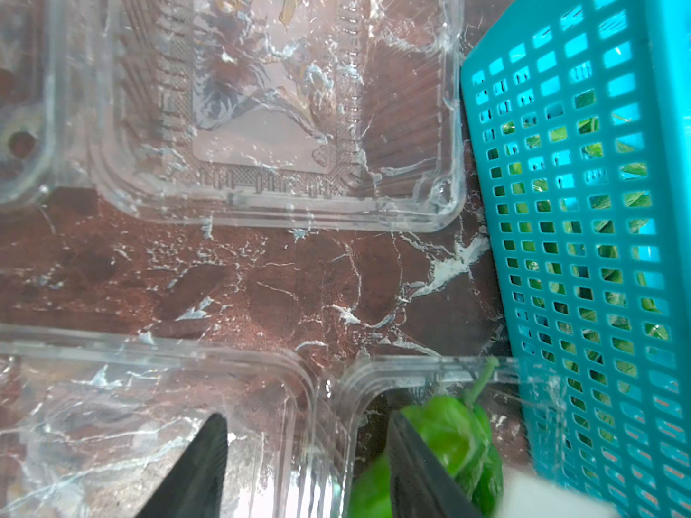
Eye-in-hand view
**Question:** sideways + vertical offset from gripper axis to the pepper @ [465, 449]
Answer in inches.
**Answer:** Right: 3.0 inches, down: 2.4 inches.

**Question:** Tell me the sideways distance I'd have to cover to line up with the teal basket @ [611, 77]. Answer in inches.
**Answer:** Right: 4.8 inches.

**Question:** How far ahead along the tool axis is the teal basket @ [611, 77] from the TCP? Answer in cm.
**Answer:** Roughly 7.9 centimeters.

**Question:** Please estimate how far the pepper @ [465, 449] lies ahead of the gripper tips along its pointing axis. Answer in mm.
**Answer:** Roughly 32 millimeters.

